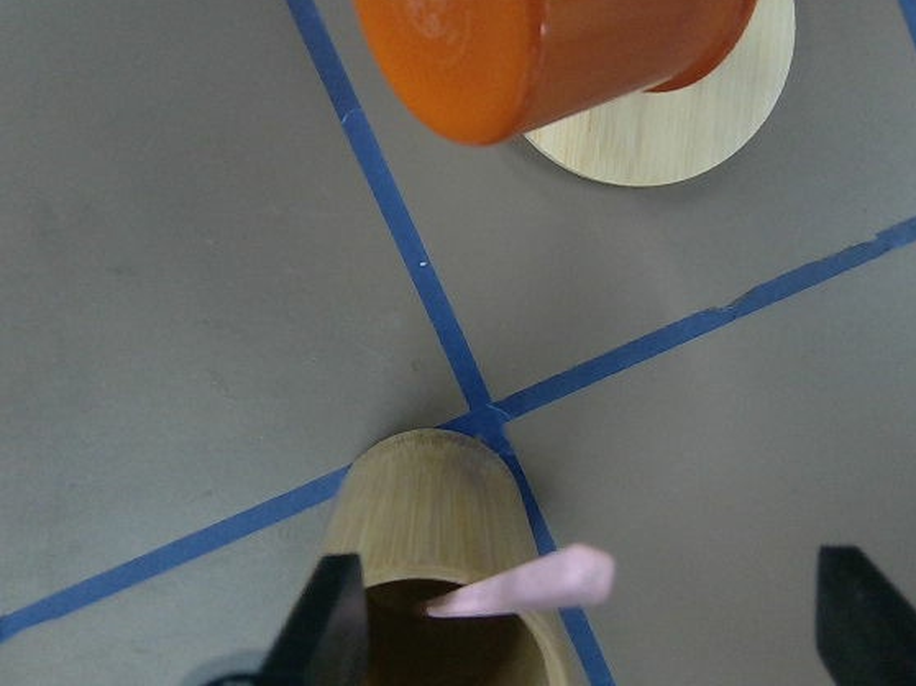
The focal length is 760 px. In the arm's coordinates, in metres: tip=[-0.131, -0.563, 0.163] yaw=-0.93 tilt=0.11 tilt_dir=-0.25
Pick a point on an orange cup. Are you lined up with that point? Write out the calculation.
Orange cup: pixel (512, 13)
Where the gripper would land: (525, 421)
Gap right in the picture ≈ -0.014 m
Gap up in the picture ≈ 0.112 m
Picture right, in the arm's axes = (cos(yaw), sin(yaw)) = (cos(-0.93), sin(-0.93)) = (0.598, -0.802)
Picture up, in the arm's axes = (-sin(yaw), cos(yaw)) = (0.802, 0.598)
Move = gap right · picture right + gap up · picture up = -0.014 · (0.598, -0.802) + 0.112 · (0.802, 0.598) = (0.081, 0.078) m
Goal = tip + move = (-0.131, -0.563) + (0.081, 0.078) = (-0.050, -0.485) m
Length of the move = √(0.081² + 0.078²) = 0.112 m
Lined up (within 0.02 m)? 0.112 ≥ 0.02, so no
